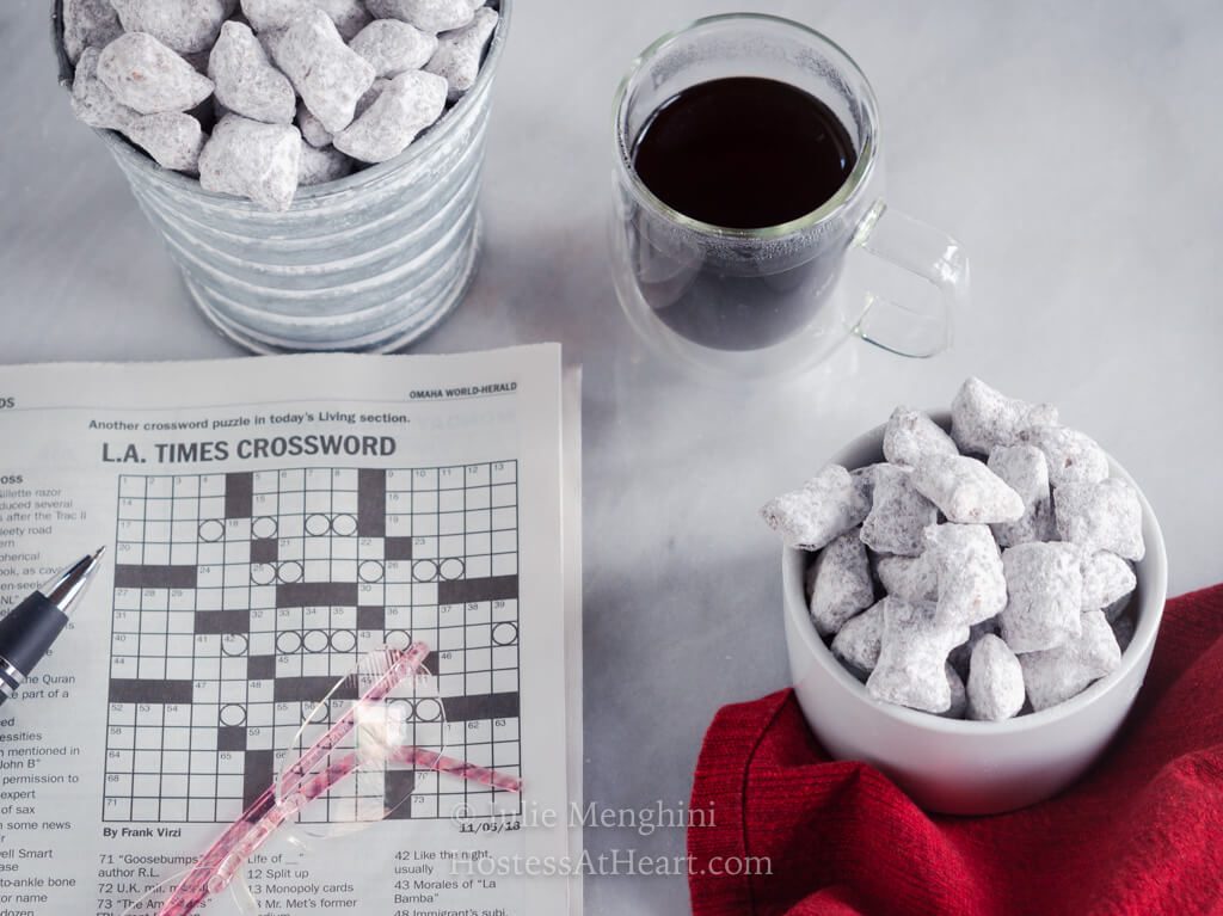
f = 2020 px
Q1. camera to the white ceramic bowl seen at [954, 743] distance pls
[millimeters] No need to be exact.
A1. 471 millimetres

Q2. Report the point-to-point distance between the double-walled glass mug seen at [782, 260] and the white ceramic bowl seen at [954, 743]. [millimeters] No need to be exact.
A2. 141 millimetres

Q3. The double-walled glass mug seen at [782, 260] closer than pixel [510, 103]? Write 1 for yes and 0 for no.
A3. 1

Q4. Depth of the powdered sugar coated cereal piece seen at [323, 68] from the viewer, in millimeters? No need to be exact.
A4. 483 millimetres

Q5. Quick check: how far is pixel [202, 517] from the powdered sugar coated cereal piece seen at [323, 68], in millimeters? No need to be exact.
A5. 146 millimetres

